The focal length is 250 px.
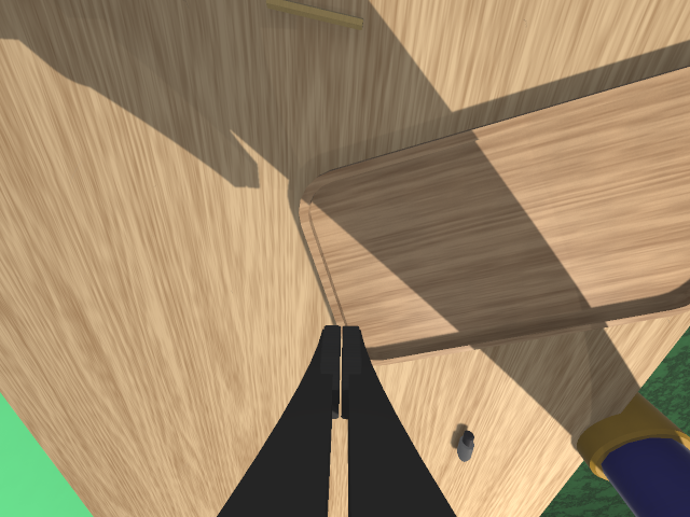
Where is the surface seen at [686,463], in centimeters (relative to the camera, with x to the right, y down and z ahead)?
(29.1, 17.5, 21.5)

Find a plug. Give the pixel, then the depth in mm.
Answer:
[466,446], 265 mm

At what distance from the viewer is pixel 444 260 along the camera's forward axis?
0.610ft

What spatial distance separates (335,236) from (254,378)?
0.172 m

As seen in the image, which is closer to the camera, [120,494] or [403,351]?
[403,351]

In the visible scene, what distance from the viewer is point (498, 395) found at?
0.247 meters

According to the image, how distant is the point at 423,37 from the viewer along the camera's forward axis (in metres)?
0.135

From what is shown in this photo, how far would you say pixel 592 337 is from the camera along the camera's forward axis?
8.42 inches

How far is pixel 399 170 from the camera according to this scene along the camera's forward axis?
16.1cm

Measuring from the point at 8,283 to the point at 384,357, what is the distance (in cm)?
32.5

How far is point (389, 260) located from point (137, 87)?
0.627 feet

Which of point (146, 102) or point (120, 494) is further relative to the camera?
point (120, 494)

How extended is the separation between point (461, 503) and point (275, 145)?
1.561ft

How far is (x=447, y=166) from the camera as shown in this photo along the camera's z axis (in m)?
0.159

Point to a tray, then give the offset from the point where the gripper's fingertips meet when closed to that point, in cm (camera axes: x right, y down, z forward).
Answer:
(513, 226), offset (11.8, -6.0, 5.3)

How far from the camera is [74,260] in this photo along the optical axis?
0.201m

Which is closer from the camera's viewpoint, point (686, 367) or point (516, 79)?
point (516, 79)

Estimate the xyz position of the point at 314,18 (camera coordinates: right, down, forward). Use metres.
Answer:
(-0.016, -0.126, 0.132)

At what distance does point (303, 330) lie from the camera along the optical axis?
0.222 m
